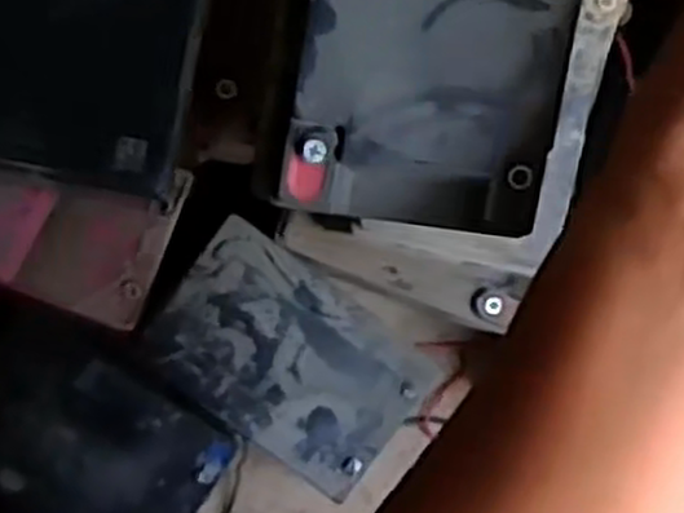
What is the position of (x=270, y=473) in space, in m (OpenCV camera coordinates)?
(-0.050, 0.143, 0.624)

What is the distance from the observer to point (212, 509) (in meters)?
0.622

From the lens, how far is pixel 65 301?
1.650ft

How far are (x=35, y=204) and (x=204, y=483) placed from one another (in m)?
0.191

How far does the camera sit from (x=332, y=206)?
1.173ft

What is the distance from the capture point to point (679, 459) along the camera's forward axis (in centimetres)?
30.5

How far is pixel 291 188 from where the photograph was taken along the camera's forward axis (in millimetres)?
349

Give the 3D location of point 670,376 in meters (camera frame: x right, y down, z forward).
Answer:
(0.094, 0.037, 0.306)

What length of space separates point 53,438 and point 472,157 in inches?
10.81

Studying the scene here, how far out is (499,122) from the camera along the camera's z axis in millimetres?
357

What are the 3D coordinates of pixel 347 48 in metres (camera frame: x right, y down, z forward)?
(-0.001, -0.072, 0.345)

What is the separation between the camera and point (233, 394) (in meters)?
0.527

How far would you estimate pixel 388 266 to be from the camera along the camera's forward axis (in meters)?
0.556

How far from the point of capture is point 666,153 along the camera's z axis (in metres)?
0.329
